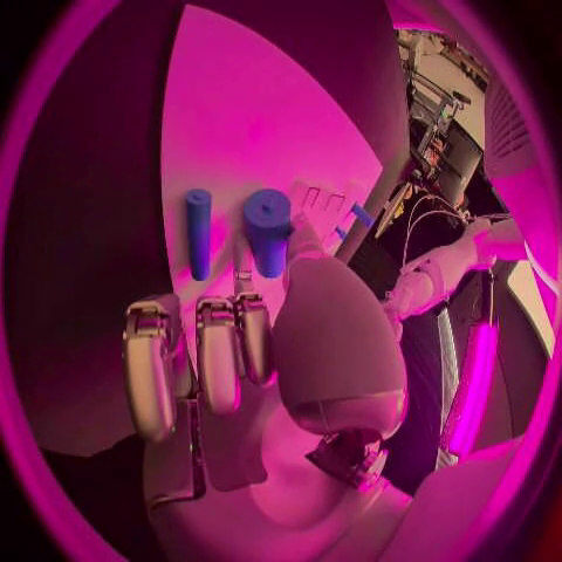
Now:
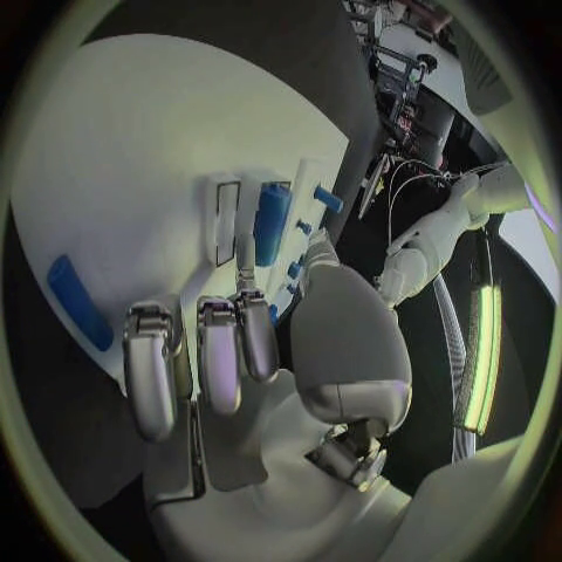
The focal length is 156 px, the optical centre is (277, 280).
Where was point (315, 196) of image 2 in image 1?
[352, 209]
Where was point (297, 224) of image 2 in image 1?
[335, 229]
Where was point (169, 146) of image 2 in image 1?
[287, 148]
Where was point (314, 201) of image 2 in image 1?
[350, 213]
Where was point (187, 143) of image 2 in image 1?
[297, 150]
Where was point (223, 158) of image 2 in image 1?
[310, 167]
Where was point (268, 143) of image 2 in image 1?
[335, 164]
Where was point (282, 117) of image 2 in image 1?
[347, 147]
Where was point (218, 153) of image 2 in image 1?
[309, 163]
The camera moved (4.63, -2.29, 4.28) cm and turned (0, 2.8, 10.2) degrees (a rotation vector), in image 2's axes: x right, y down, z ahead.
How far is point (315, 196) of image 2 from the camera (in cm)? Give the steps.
Match in image 1: (352, 209)
Lens distortion: too large to triangulate
Depth: about 21.8 cm
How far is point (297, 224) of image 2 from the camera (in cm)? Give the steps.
Match in image 1: (335, 229)
Lens distortion: too large to triangulate
Depth: about 22.1 cm
